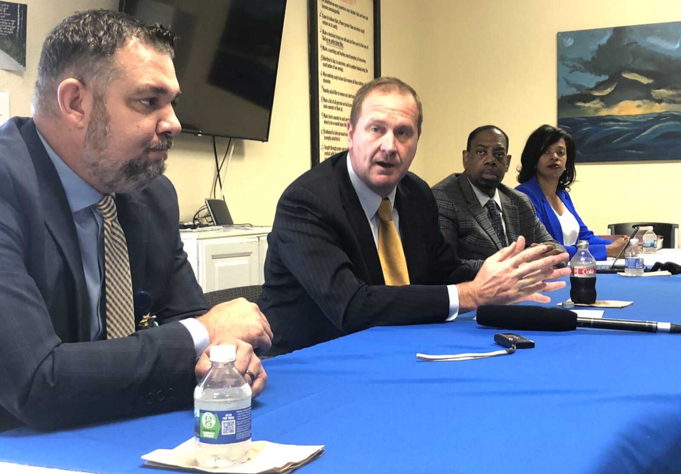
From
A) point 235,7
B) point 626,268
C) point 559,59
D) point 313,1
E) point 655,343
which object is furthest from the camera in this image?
point 559,59

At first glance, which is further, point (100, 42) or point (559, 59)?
point (559, 59)

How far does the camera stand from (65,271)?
126cm

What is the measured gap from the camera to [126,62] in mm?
1336

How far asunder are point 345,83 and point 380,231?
11.3 feet

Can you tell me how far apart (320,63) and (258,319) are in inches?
162

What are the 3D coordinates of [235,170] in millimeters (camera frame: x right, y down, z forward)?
(-631, -397, 4320)

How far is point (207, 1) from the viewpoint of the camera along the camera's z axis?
12.6 ft

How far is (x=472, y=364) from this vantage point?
53.7 inches

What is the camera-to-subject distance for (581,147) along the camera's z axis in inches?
243

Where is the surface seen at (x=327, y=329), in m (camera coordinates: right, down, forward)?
(-0.04, 0.27, 2.08)

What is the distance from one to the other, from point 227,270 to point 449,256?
134 cm

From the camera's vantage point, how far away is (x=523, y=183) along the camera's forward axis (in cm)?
471

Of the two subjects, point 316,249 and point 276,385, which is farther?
point 316,249

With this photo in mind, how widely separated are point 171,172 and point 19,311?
2.81 m

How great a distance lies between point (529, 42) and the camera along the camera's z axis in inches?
254

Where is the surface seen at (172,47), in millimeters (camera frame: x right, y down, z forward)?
(-347, -392, 1492)

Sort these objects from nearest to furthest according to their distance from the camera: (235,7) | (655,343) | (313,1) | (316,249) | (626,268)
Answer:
(655,343)
(316,249)
(626,268)
(235,7)
(313,1)

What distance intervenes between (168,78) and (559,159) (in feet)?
12.1

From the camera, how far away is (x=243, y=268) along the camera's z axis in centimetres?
357

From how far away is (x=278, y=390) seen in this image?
46.3 inches

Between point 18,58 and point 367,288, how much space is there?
6.18 ft

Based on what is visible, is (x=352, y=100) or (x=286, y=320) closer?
(x=286, y=320)
